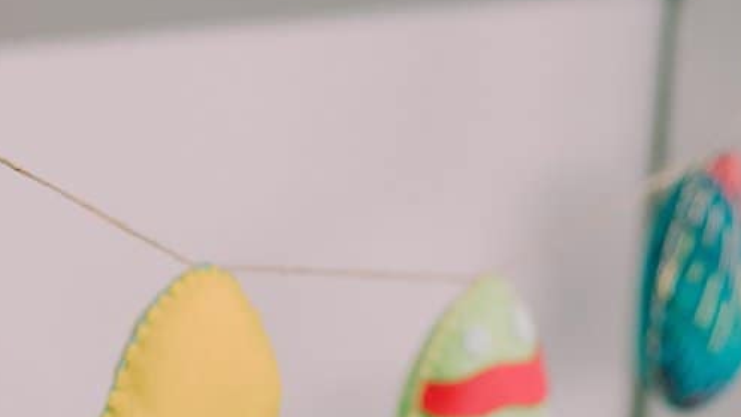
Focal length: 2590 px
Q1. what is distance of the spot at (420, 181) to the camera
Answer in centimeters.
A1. 101.5 centimeters

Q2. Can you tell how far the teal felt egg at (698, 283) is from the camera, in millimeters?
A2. 935 millimeters

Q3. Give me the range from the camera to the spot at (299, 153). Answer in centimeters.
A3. 96.9 centimeters

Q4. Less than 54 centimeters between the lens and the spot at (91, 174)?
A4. no

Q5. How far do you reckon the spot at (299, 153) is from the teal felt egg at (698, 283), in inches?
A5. 6.0 inches

